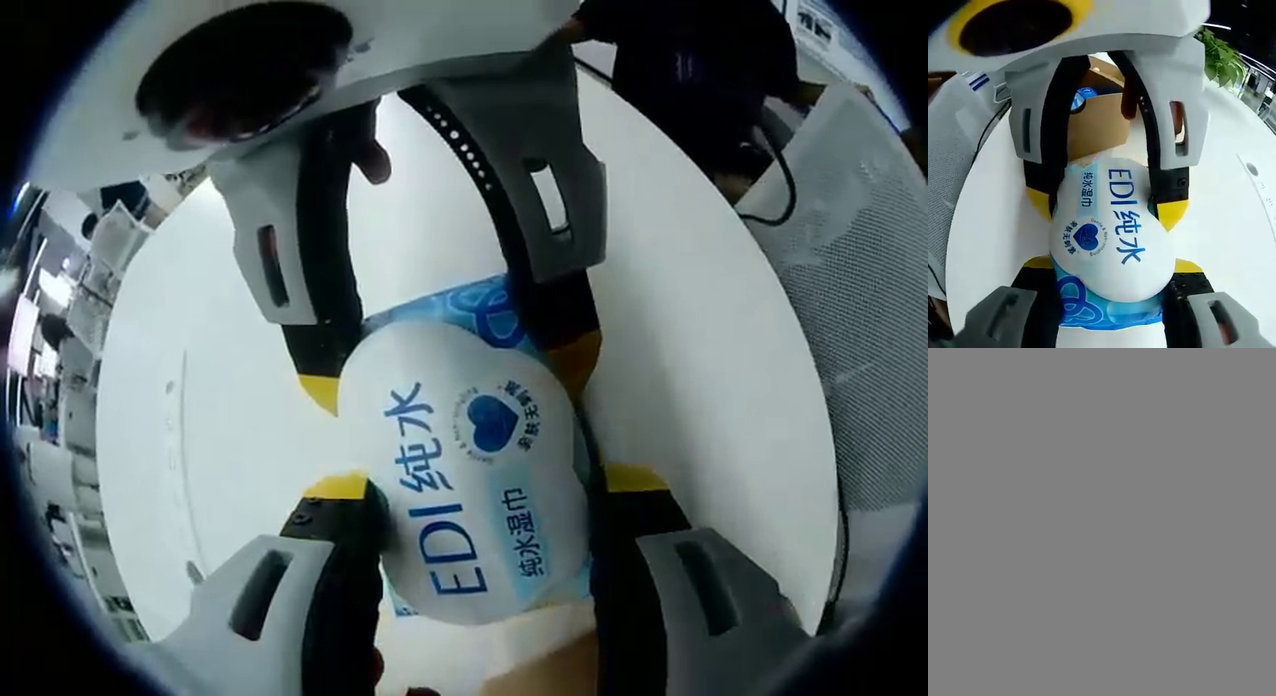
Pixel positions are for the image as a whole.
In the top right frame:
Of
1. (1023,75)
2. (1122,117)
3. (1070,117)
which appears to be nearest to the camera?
(1023,75)

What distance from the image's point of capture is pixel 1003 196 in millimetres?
187

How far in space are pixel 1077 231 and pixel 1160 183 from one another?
5.3 centimetres

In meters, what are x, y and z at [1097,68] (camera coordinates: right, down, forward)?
(-0.018, -0.318, 0.382)

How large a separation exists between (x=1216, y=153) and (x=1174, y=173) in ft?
0.846

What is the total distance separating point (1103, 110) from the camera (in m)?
0.179

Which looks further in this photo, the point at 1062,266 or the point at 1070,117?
the point at 1070,117

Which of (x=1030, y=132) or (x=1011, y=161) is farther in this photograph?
(x=1011, y=161)

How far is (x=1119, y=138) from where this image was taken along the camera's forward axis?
0.228 m

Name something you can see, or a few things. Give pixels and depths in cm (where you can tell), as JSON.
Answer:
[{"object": "brown cardboard shoe box", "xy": [1099, 127], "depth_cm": 19.7}, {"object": "green plant", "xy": [1222, 61]}]

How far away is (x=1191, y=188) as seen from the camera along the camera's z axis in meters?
0.191

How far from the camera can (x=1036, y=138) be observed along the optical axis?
0.074 metres

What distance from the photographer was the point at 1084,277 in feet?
0.219

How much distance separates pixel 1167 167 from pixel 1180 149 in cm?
1.1

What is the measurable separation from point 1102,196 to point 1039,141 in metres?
0.051

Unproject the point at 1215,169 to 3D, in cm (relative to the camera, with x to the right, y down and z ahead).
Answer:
(19.7, -1.3, 21.5)

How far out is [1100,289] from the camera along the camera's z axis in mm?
62

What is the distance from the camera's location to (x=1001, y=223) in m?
0.161
